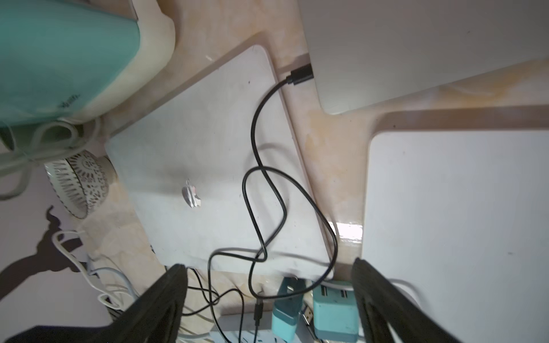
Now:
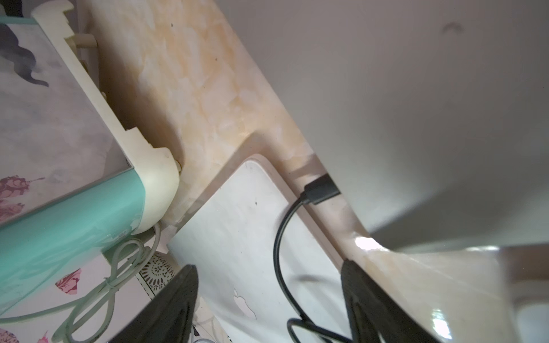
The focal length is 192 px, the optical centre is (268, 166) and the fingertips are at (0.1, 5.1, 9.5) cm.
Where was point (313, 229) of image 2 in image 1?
[283, 107]
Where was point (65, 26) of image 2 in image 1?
out of view
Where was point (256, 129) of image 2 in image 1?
[265, 29]
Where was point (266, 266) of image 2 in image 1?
[235, 143]
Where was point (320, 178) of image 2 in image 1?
[303, 66]
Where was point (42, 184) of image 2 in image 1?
out of view
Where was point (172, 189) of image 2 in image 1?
[158, 66]
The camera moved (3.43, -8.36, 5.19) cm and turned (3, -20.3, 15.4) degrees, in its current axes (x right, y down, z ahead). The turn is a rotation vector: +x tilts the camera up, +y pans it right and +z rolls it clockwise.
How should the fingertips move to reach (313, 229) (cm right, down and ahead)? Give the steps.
Same point in image 1: (283, 107)
Lens distortion: small
With the camera's turn undone = (283, 107) rotated by (-3, 20.3, -15.4) degrees = (338, 102)
Shift in y = 102 - 229 = -127 px
Pixels from centre = 102 - 166 = -64 px
Depth = (focal length * move down - pixels from centre * move ahead) / shift = (192 * (-8.36) - (-64) * 5.19) / (-127) = (-1605.12 - (-332.16)) / (-127) = -1272.96 / (-127) = 10.0 cm
Right of the camera ~ 2.3 cm
Down from the camera ~ 3.1 cm
From the fingertips = (right, down, depth) - fingertips = (2.3, 3.1, 10.0) - (0.1, 5.1, 9.5) = (2.2, -2.0, 0.5) cm
Would closing now pinch that exact spot? maybe
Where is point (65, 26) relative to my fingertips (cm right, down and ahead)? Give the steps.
Same point in image 1: out of view, so can't triangulate
Estimated depth ~ 15.7 cm
Right of the camera ~ -16.7 cm
Down from the camera ~ -10.7 cm
From the fingertips = (right, down, depth) - fingertips = (-16.7, -10.7, 15.7) - (0.1, 5.1, 9.5) = (-16.8, -15.8, 6.2) cm
Would closing now pinch that exact spot? no
